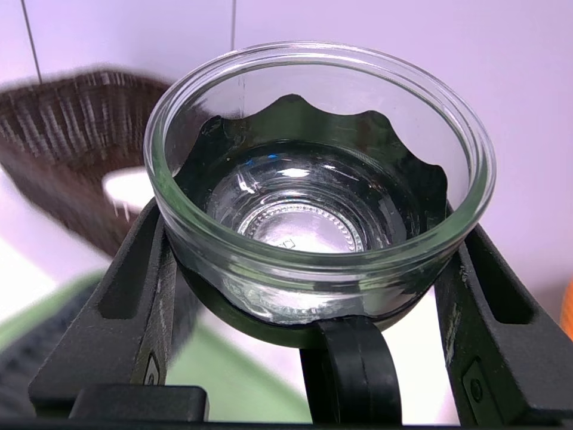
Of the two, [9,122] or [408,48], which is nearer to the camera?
[408,48]

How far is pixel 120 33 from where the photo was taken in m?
0.458

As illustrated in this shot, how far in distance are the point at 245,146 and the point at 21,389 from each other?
0.585 ft

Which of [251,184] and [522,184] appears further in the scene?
[522,184]

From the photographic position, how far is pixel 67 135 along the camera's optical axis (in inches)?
17.27

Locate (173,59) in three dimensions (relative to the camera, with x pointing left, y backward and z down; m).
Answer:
(0.127, -0.428, -0.173)

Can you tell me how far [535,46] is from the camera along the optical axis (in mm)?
251

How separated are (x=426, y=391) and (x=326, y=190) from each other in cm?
22.6

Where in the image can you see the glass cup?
(319, 184)

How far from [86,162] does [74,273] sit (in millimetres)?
179

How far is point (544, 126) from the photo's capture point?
26.6 cm

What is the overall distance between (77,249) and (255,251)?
0.357m

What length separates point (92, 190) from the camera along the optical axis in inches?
10.71

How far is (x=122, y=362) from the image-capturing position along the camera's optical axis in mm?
71

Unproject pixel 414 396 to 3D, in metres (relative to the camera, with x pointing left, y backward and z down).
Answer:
(-0.094, -0.288, 0.134)

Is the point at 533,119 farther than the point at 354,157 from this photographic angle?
Yes

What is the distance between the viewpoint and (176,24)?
0.406m

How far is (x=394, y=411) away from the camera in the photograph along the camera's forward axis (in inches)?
2.76
